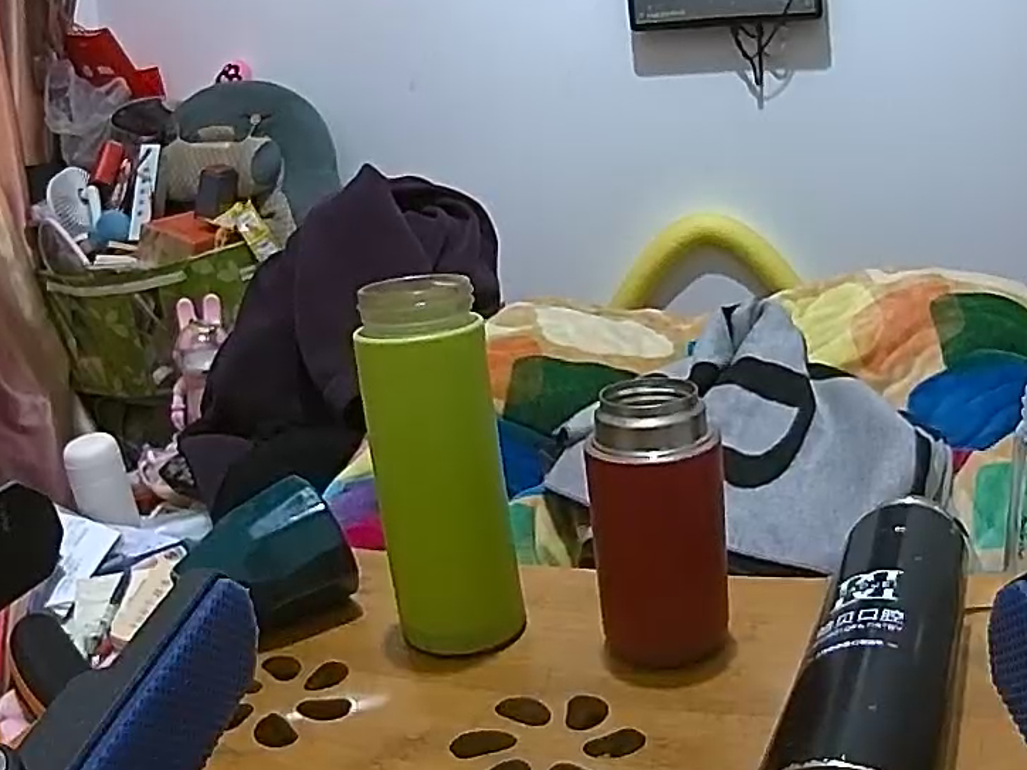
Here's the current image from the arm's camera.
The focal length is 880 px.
The green bottle doesn't move. Which way, right or left, does the black flask at pixel column 863, row 701 need to travel in the image to reach it?
Left
Say right or left: which way should the dark teal cup move to be centred horizontally in this photo?
Right
Does the black flask at pixel column 863, row 701 need to move down or up in the image so that it reaches the green bottle?
Up
